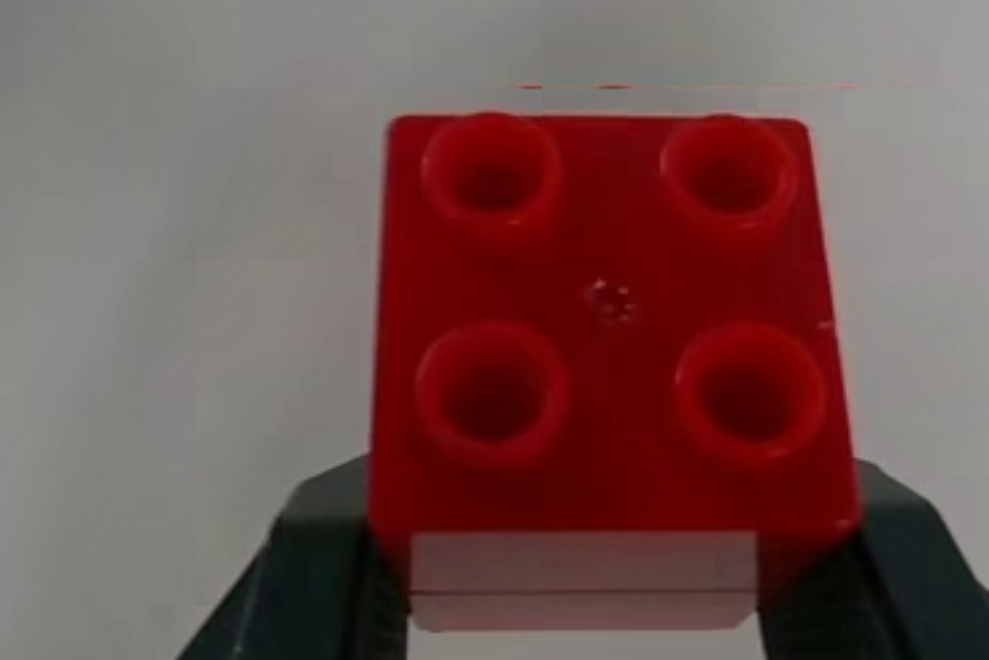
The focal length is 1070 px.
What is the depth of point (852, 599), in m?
0.07
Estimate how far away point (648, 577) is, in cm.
8.0
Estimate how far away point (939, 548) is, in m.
0.07
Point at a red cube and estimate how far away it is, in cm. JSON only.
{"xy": [610, 402], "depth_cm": 7.2}
